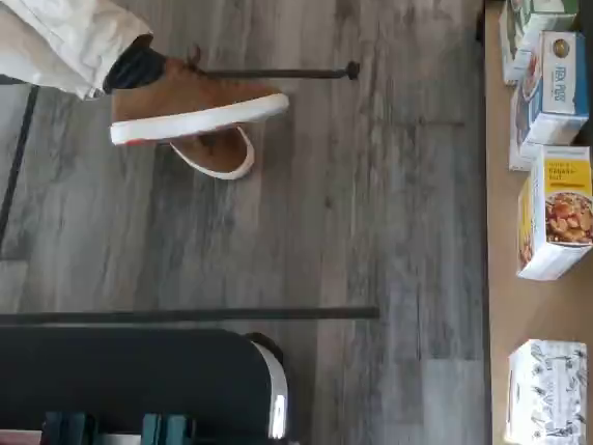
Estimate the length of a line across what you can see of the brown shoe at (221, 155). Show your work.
True size ≈ 11.5 cm
Endpoints: (188, 163), (253, 149)
Size in pixels = √((253 - 188)² + (163 - 149)²) = 66 px
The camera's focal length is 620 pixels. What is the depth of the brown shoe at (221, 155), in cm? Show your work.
Distance = focal length × true size / size in pixels = 620 × 11.5 / 66 = 108.0 cm
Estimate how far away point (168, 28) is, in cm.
124.4
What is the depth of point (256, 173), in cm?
113.0
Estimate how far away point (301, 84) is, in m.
1.175
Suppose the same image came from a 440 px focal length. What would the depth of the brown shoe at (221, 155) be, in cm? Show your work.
Distance = focal length × true size / size in pixels = 440 × 11.5 / 66 = 76.7 cm
